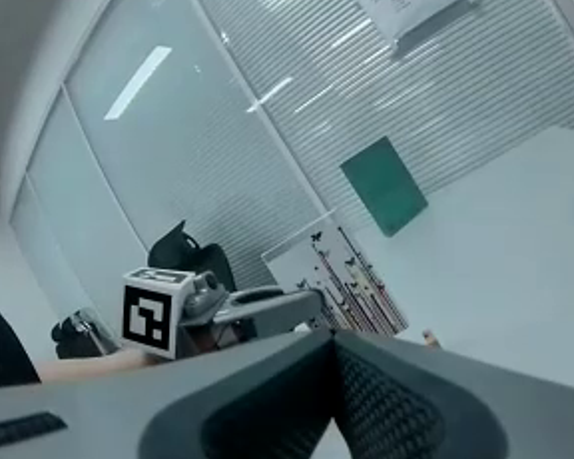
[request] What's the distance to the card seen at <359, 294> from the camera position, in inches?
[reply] It's about 11.4 in away.
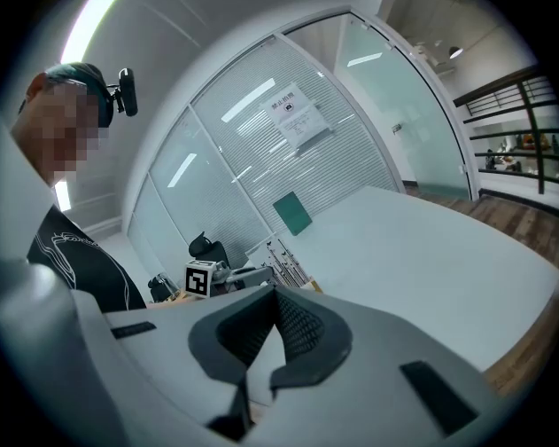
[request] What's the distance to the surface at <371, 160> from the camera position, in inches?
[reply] It's about 32.1 in away.
